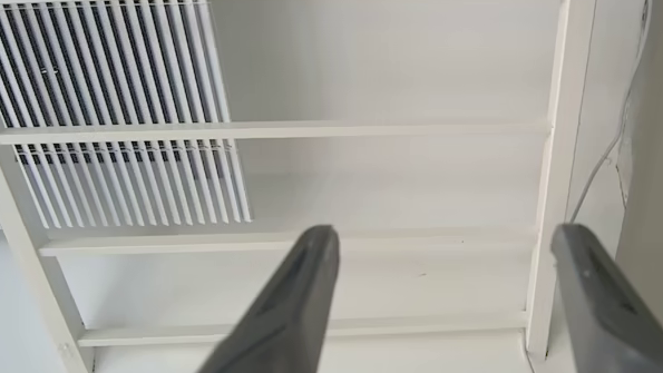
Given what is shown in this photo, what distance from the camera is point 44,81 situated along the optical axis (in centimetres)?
90.7

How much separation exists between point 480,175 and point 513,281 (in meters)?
0.215

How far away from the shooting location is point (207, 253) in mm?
1098

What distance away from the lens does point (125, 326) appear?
1.083 meters

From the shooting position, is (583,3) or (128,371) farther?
(128,371)

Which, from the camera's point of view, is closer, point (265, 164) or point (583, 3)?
point (583, 3)

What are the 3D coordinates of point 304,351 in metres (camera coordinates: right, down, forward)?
(-0.004, 0.026, 0.088)

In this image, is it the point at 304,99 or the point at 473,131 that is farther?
the point at 304,99

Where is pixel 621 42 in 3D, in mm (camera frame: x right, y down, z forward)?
(490, -245, 861)

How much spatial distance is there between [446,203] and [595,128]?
32.1 cm

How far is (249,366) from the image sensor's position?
7.9 cm

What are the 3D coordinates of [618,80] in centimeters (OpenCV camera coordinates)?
(50.2, -18.7, 89.0)

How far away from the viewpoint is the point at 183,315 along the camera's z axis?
3.519 ft

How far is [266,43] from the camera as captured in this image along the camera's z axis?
3.295ft

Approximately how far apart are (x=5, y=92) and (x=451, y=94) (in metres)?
0.721

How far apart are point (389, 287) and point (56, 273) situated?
0.582 m

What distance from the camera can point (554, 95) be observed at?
732mm

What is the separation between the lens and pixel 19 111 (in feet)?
3.074

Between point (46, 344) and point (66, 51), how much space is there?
23.72 inches

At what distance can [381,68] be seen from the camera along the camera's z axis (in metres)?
0.996

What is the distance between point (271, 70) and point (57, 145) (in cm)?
36.6
